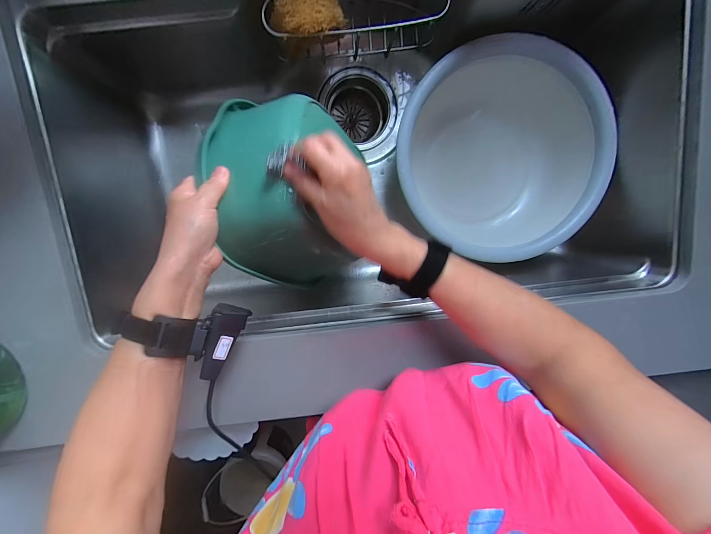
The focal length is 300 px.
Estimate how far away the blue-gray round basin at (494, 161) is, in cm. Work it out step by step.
Opposite edges: (507, 32), (507, 262)
Real span ≈ 38.7 cm
Apparent span = 262 - 32 = 230 px
Depth = focal length · real span / apparent span = 300 · 38.7 / 230 = 50.5 cm
